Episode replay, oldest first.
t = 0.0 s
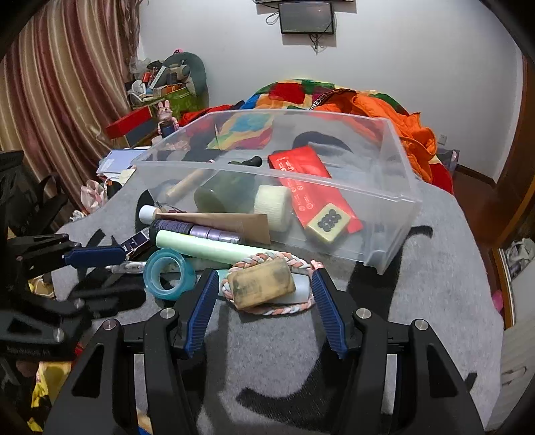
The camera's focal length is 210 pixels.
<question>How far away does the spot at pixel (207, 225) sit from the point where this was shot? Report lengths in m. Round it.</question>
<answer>0.17 m</answer>
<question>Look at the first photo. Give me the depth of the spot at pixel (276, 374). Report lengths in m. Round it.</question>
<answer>0.10 m</answer>
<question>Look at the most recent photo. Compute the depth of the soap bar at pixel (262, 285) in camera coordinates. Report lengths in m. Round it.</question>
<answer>0.12 m</answer>
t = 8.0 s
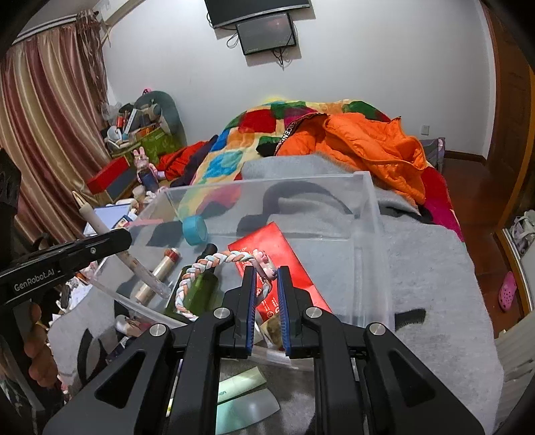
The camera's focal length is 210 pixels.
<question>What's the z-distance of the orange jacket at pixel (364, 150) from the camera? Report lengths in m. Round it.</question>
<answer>0.36 m</answer>
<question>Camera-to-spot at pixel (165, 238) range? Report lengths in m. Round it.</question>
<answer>0.26 m</answer>
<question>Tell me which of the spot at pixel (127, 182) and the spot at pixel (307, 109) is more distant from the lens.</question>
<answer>the spot at pixel (127, 182)</answer>
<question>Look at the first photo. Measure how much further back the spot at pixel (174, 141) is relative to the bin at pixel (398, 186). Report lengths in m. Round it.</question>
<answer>0.10 m</answer>
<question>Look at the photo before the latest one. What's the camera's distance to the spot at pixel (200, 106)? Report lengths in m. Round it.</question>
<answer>1.71 m</answer>
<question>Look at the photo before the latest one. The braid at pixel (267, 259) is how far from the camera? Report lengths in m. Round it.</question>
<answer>0.14 m</answer>
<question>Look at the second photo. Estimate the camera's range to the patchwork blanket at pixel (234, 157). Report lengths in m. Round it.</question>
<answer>0.67 m</answer>
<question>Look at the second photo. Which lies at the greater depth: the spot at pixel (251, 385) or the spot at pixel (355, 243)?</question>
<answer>the spot at pixel (355, 243)</answer>
